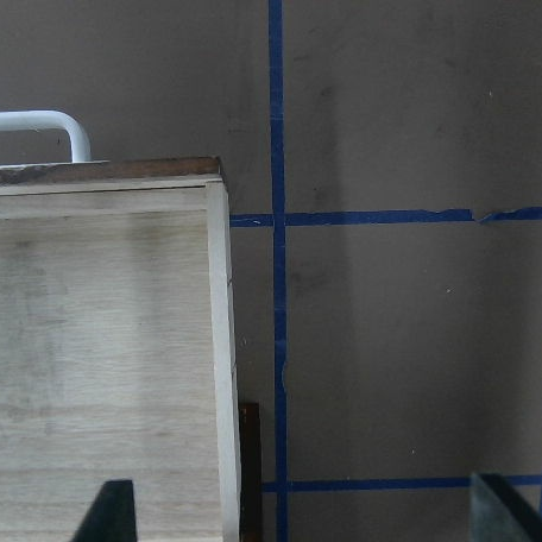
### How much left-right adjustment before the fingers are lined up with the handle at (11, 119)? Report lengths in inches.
Left by 5.8 in

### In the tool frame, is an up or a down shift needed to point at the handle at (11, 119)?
Up

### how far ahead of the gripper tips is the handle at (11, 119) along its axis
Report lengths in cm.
15.4 cm

